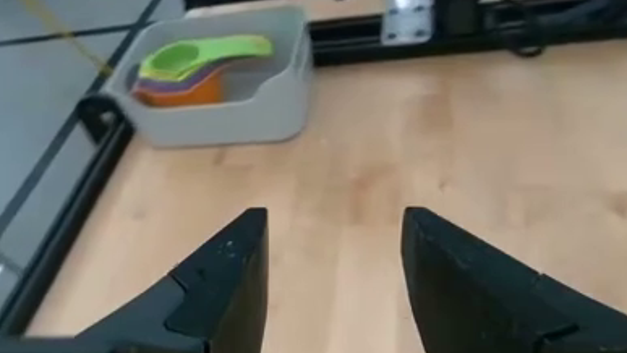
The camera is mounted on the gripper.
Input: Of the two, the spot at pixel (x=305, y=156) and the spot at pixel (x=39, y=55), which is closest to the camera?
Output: spot at pixel (x=305, y=156)
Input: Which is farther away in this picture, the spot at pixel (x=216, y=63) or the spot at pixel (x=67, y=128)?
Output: spot at pixel (x=67, y=128)
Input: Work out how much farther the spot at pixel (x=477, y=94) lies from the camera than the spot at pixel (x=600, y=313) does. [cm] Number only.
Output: 45.0
